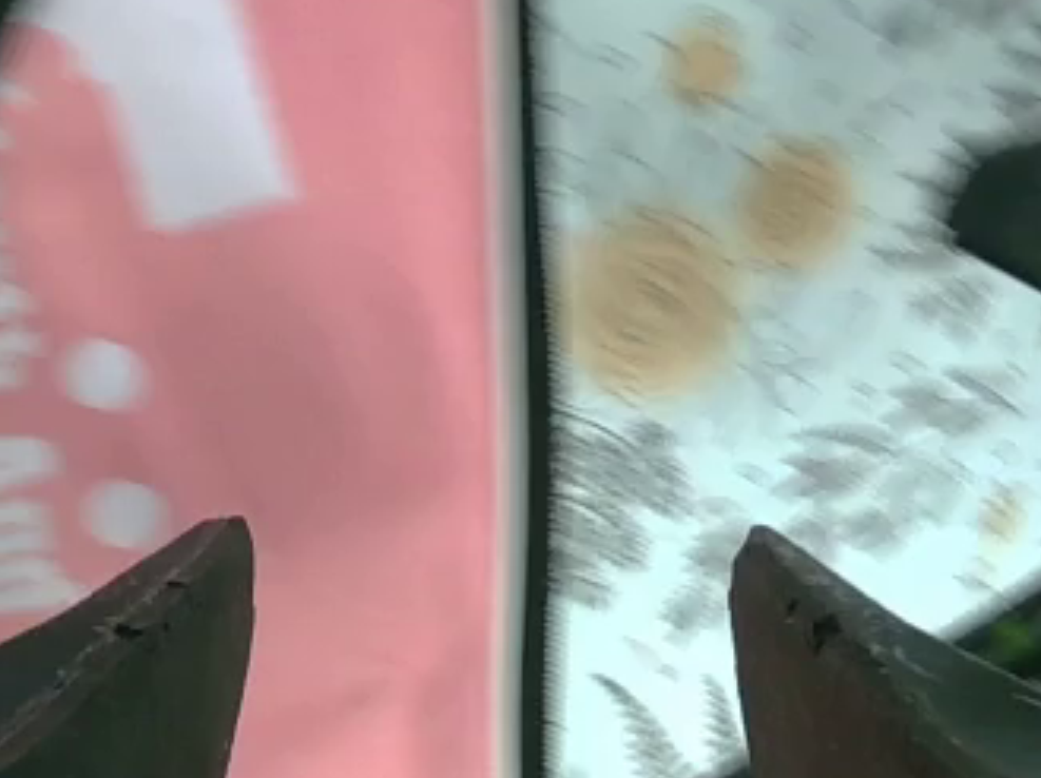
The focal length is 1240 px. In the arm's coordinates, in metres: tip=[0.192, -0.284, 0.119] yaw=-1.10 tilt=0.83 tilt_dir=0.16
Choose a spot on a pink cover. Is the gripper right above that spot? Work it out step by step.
Pink cover: pixel (175, 289)
Going straight down, the gripper lands at: (357, 466)
Offset right in the picture: about -0.031 m
Offset up in the picture: about 0.032 m
Picture right, in the arm's axes = (cos(yaw), sin(yaw)) = (cos(-1.10), sin(-1.10)) = (0.454, -0.891)
Picture up, in the arm's axes = (-sin(yaw), cos(yaw)) = (0.891, 0.454)
Move = offset right * picture right + offset up * picture up = -0.031 * (0.454, -0.891) + 0.032 * (0.891, 0.454) = (0.014, 0.042) m
Goal = tip + move = (0.192, -0.284) + (0.014, 0.042) = (0.206, -0.242) m
Length of the move = sqrt(0.014^2 + 0.042^2) = 0.044 m
Lined up (within 0.02 m)? 0.044 >= 0.02, so no
